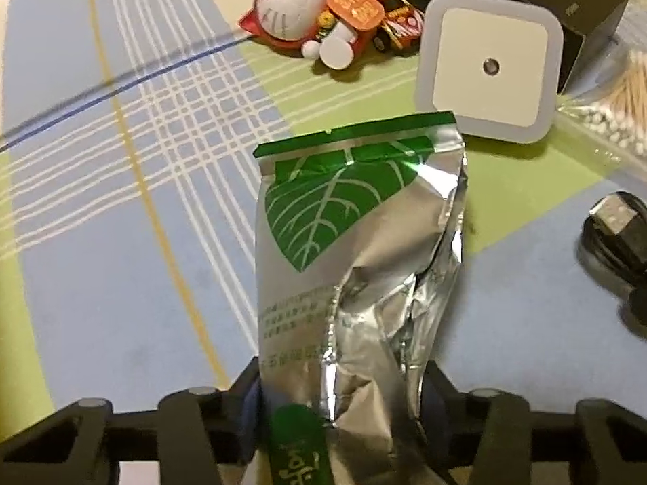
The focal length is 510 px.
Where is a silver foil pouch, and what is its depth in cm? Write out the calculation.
Position in the image: (359, 224)
Edges: (258, 311), (443, 309)
Size in pixels = √((443 − 258)² + (311 − 309)²) = 185 px
Real size ≈ 5.3 cm
Distance = focal length × real size ÷ size in pixels = 510 × 5.3 ÷ 185 = 14.6 cm
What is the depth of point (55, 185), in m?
0.220
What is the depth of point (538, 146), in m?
0.236
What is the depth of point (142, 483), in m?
0.158
